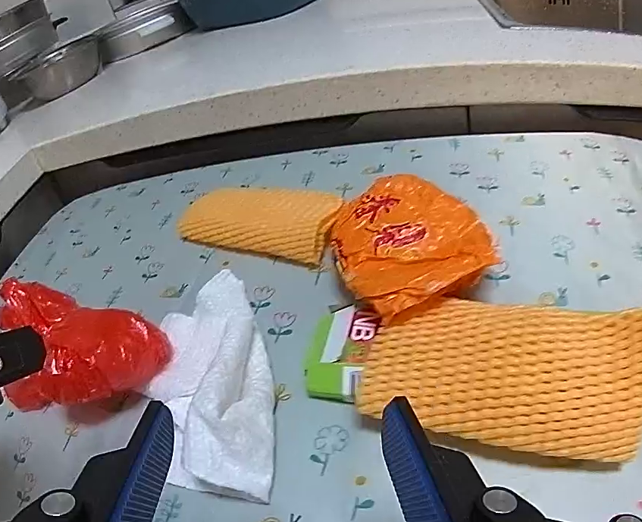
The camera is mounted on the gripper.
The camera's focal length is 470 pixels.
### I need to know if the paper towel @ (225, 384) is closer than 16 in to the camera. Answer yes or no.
yes

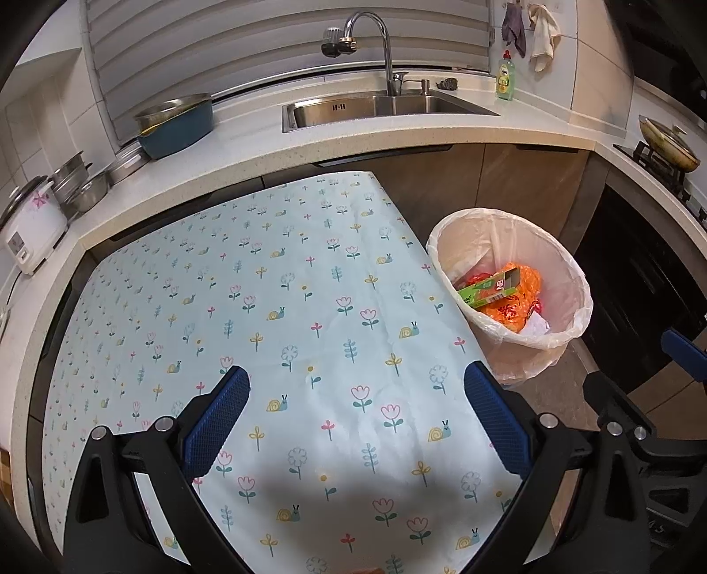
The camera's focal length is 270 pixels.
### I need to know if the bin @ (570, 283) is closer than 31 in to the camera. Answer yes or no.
yes

